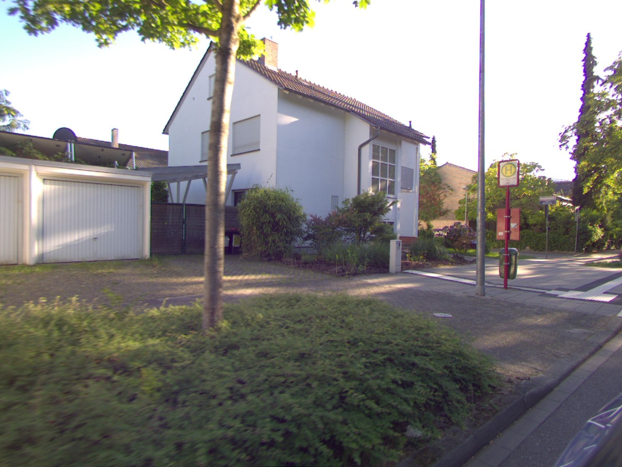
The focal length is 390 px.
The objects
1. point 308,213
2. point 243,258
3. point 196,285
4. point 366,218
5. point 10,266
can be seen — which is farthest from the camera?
point 308,213

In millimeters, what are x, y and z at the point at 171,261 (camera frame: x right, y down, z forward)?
(-4009, 777, 10898)

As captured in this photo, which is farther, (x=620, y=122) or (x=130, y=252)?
(x=620, y=122)

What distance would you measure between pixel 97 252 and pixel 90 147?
2.91 m

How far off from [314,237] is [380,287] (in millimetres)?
5043

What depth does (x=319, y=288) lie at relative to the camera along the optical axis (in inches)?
323

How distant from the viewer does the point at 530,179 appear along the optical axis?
2891 cm

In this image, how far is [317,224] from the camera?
44.1ft

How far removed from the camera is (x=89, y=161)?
1108 centimetres

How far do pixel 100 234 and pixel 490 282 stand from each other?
35.0 ft

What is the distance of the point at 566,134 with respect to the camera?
1254 inches

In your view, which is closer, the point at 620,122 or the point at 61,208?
the point at 61,208

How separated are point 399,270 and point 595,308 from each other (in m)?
4.94

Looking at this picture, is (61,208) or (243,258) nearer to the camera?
(61,208)

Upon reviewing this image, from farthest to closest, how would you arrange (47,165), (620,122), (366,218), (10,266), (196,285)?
(620,122)
(366,218)
(47,165)
(10,266)
(196,285)

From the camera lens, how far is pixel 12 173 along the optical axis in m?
8.96

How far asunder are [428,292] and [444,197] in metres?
31.3

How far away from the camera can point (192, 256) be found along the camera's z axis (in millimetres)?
12398

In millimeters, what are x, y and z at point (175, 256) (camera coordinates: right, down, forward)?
(-4300, 696, 12043)

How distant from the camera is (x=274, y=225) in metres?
13.3

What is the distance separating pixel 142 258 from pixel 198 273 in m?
2.67

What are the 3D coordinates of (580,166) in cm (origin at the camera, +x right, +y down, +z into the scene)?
(2028, -488, 3022)

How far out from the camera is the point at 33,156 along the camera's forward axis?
30.6 feet
